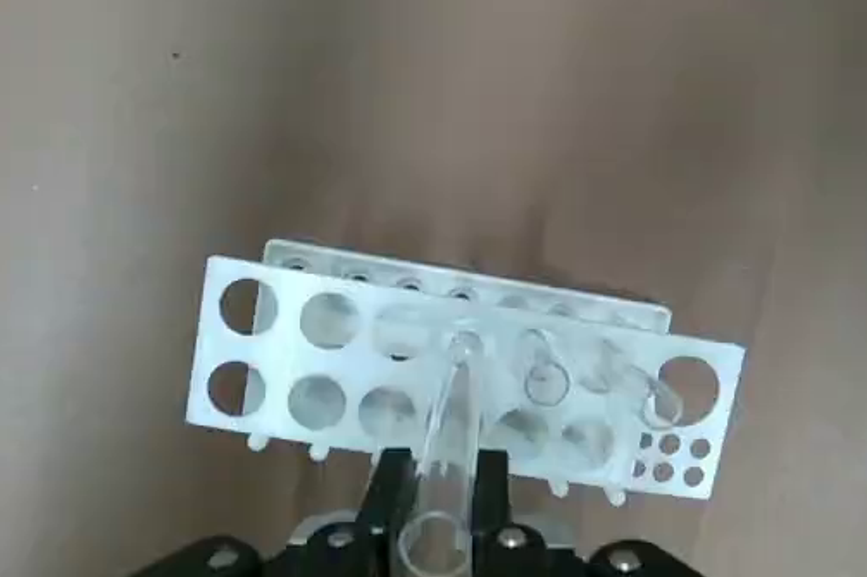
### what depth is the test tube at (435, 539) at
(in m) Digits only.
0.127

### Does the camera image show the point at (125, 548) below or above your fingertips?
below

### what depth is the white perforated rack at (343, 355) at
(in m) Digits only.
0.264

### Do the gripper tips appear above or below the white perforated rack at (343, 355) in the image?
below

